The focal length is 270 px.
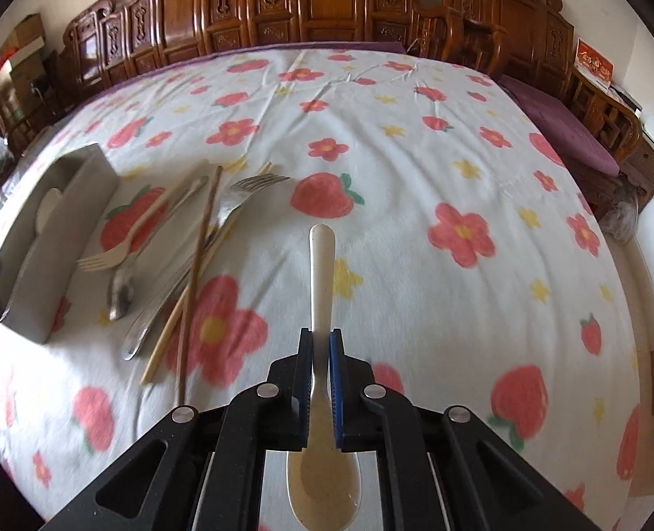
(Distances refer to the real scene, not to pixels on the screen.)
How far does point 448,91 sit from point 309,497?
479 mm

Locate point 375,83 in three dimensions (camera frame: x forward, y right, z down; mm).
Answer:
(321, 71, -260)

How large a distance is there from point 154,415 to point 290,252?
13.5 centimetres

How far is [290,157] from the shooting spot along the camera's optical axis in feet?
0.739

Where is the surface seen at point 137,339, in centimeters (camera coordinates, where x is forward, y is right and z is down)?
(14.2, -12.4, 4.8)

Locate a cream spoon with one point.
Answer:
[322, 282]

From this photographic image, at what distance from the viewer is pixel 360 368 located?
0.312 ft

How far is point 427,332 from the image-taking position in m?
0.146

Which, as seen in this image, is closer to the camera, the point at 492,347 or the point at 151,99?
the point at 492,347

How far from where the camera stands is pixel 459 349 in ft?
0.458

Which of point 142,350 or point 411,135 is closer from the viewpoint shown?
point 142,350

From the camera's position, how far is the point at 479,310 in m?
0.152

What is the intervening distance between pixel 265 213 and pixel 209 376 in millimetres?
117

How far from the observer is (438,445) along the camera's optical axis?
0.063 m

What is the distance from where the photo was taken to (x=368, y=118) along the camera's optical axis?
26.3 cm

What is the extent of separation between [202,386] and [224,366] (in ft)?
0.060

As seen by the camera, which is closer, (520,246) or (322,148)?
(520,246)

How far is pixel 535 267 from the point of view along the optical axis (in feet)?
0.546
